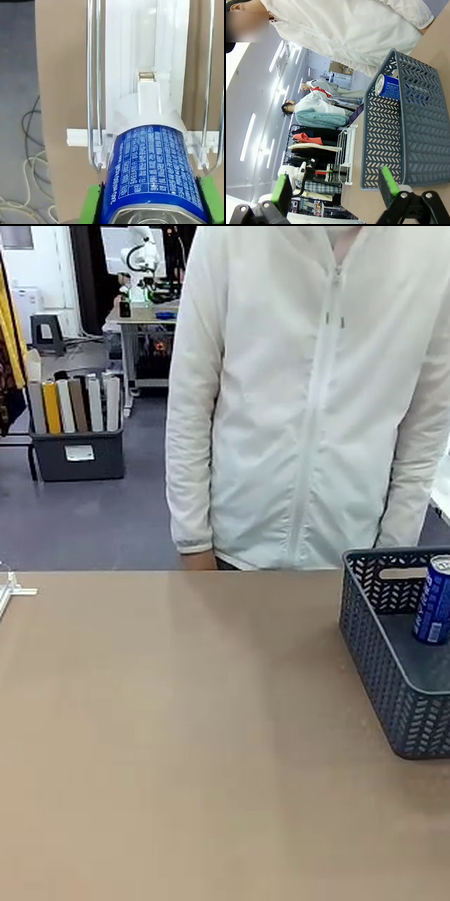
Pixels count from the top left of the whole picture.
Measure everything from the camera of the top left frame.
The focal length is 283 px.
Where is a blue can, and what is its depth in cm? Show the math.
Position in the image: (150, 176)
Endpoints: (102, 201), (203, 201)
Apparent span = 203 - 102 = 101 px
Real span ≈ 4.7 cm
Depth = focal length * real span / apparent span = 283 * 4.7 / 101 = 13.2 cm
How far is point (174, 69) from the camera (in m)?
0.228
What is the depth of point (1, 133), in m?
1.266
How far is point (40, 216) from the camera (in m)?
1.449
